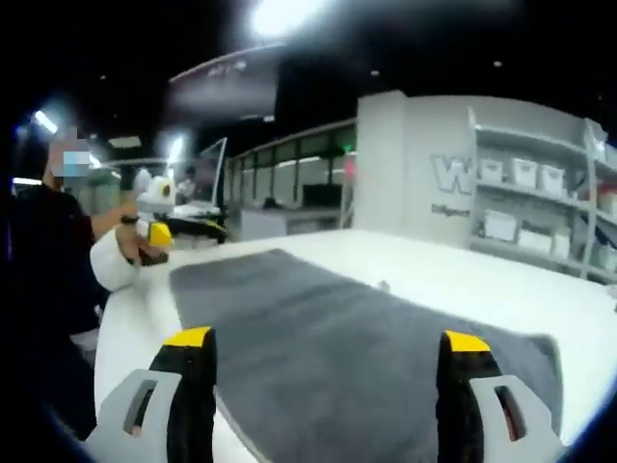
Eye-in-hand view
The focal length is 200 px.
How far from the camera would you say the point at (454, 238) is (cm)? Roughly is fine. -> 213 cm.
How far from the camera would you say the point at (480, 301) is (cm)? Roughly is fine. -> 33 cm.
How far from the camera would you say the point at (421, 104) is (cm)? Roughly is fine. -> 204 cm.
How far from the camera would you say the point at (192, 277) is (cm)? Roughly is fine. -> 40 cm.
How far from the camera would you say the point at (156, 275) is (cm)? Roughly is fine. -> 38 cm.
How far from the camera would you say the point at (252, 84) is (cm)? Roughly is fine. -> 53 cm.
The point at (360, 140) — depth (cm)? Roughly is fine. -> 257 cm.
